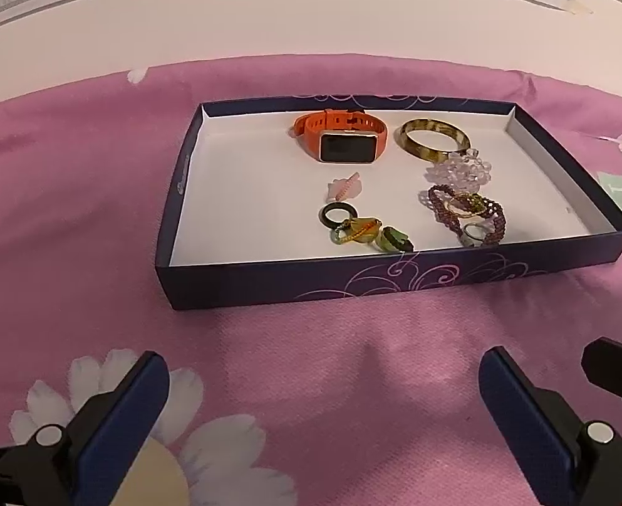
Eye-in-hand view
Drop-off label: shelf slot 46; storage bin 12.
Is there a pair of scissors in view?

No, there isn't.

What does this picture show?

A shallow dark box holding an orange smartwatch and assorted jewellery sits on a pink floral cloth, with two gripper fingers in the foreground.

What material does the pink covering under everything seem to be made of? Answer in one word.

Fabric

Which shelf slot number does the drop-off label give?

The label gives shelf slot 46.

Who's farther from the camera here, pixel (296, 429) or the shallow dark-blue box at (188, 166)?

shallow dark-blue box at (188, 166)

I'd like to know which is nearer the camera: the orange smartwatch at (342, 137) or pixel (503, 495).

pixel (503, 495)

